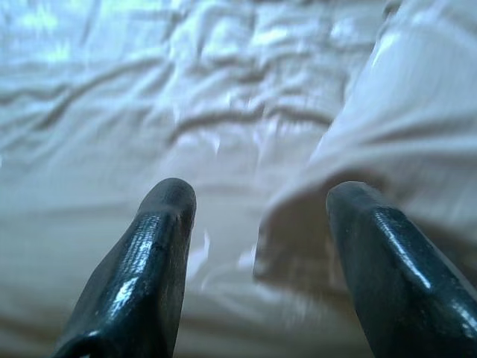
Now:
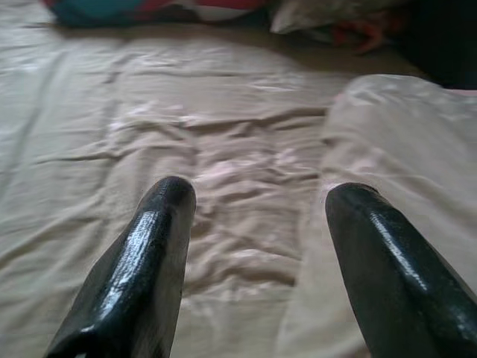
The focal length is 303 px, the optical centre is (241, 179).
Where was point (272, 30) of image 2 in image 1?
out of view
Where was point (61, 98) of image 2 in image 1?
out of view
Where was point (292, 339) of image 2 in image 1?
[328, 142]
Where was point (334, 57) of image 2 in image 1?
out of view
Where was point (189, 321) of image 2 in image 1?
[239, 140]
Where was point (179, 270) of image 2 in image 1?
on the gripper
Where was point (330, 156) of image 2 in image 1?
[389, 18]
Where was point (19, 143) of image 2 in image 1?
out of view
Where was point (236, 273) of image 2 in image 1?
[283, 112]
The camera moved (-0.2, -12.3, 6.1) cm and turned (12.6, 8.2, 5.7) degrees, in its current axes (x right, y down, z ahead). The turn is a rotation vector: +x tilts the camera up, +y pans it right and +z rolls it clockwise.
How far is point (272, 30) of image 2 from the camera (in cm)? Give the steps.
Same point in image 1: out of view, so can't triangulate
Estimated depth: about 77.3 cm
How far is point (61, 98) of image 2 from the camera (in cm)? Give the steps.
Same point in image 1: out of view, so can't triangulate
Estimated depth: about 61.2 cm
